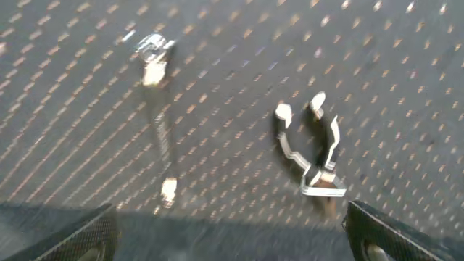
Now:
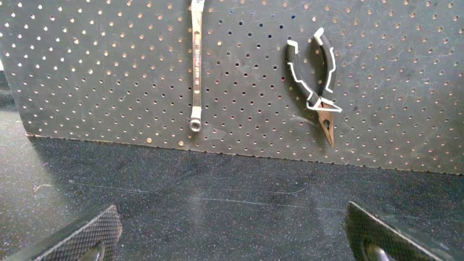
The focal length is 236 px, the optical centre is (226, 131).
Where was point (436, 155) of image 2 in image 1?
[459, 222]
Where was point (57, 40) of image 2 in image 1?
out of view
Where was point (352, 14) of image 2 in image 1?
[360, 78]
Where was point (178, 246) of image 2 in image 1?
out of view
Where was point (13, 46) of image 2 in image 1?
out of view
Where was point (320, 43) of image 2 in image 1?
[319, 116]
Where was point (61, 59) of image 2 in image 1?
out of view
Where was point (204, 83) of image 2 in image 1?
[175, 154]
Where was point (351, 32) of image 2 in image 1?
[359, 97]
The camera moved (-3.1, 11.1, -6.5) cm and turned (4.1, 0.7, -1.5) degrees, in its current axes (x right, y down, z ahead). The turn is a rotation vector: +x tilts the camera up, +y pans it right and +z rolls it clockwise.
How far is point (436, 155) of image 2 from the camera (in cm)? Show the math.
In image 1: (459, 222)
Lens distortion: small
Corrected for the turn = (459, 222) rotated by (-4.1, -0.7, 1.5) degrees = (458, 247)
Parallax in y = 247 − 155 = 92 px
Pixels from centre = 247 − 131 = 116 px
Depth = (focal length × move down − pixels from centre × move ahead) ÷ parallax = (236 × 11.1 − 116 × (-6.5)) ÷ 92 = (2619.6 − (-754)) ÷ 92 = 3373.6 ÷ 92 = 36.7 cm
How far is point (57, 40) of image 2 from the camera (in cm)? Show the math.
In image 1: out of view, so can't triangulate
Depth by eye ≈ 31.9 cm
